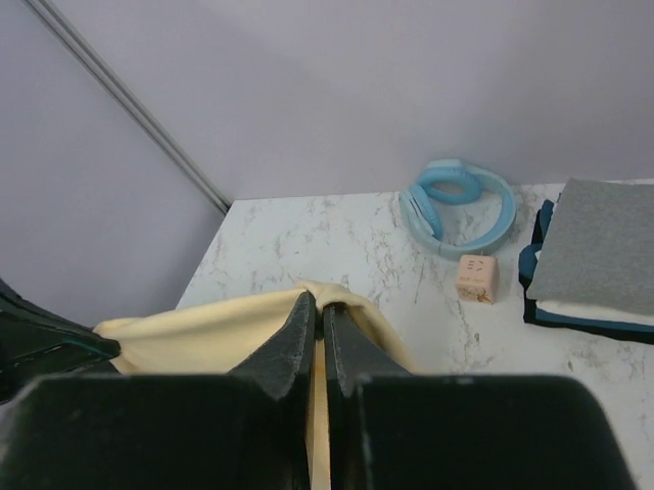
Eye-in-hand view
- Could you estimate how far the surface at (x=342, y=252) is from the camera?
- That's 0.849m.
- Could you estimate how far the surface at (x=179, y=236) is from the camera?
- That's 1.042m.
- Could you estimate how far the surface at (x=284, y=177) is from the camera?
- That's 0.977m.
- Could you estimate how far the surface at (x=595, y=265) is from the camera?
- That's 0.509m.
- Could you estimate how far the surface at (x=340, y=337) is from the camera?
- That's 0.100m.
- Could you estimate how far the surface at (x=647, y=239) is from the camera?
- That's 0.496m.
